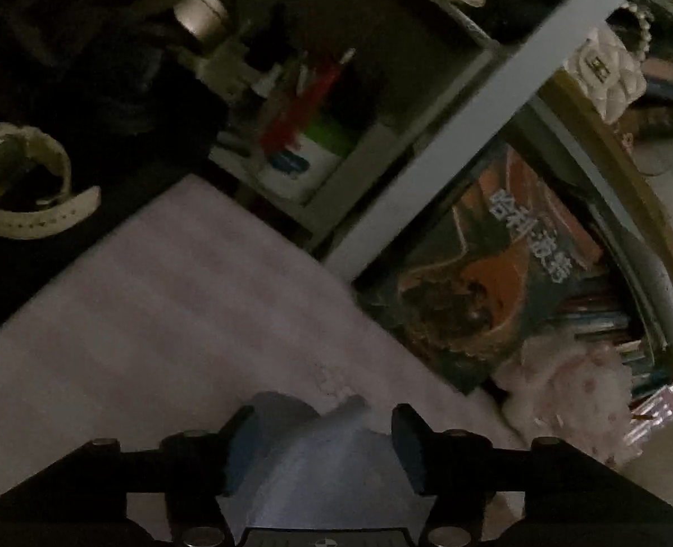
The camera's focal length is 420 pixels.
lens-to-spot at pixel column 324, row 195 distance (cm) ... 50
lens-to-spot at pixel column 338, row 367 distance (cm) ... 35
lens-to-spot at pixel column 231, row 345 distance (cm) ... 28
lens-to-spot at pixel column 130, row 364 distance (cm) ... 22
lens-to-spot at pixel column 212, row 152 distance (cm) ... 46
